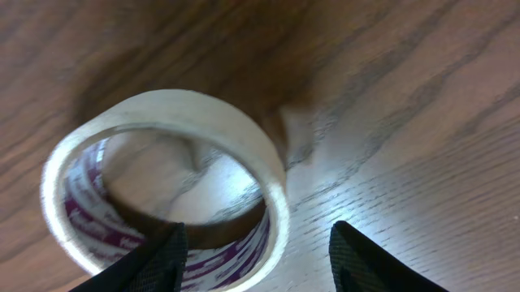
Operator: Find the offset of the white tape roll @ (184, 113) from the fingertip point, expressed in the gripper frame. Round it.
Robot: 2 cm left, 5 cm up and 1 cm forward.
